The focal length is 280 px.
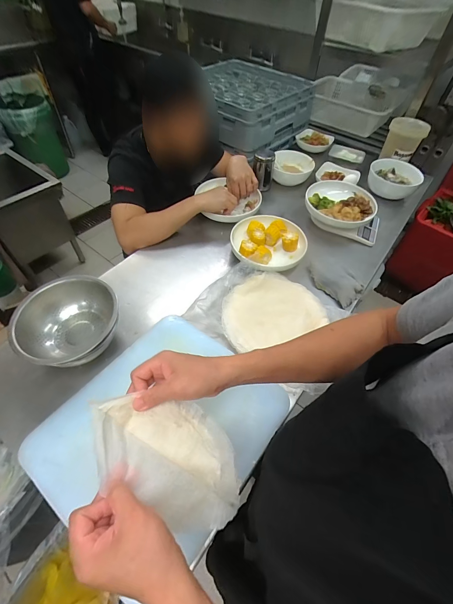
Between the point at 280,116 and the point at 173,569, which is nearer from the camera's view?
the point at 173,569

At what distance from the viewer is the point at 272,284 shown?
2.462 ft

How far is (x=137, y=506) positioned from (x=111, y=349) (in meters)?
0.41

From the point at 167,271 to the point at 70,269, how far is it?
4.607 ft

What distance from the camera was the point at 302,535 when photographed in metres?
0.24

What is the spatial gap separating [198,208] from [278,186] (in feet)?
1.30

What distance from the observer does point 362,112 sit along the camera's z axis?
4.132 ft

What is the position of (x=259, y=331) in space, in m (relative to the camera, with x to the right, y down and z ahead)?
(0.079, 0.070, 0.666)

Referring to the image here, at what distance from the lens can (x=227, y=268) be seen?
81.1 centimetres

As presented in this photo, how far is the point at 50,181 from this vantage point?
1.47 meters

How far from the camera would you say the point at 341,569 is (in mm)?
198

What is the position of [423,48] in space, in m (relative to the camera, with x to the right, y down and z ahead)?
(0.841, -1.081, 1.204)

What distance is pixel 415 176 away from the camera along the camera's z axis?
1.01 m

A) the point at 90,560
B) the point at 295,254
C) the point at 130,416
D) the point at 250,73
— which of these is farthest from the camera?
the point at 250,73

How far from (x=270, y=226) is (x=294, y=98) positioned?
29.07 inches

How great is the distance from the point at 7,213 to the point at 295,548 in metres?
1.83

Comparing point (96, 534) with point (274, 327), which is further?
point (274, 327)

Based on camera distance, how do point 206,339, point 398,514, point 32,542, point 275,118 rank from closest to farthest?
point 398,514
point 206,339
point 32,542
point 275,118

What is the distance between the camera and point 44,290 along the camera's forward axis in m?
0.57

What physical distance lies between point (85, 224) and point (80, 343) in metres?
1.74

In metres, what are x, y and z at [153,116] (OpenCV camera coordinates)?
(-0.240, -0.608, 0.924)

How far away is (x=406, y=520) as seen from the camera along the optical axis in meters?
0.17

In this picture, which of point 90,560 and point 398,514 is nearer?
point 398,514
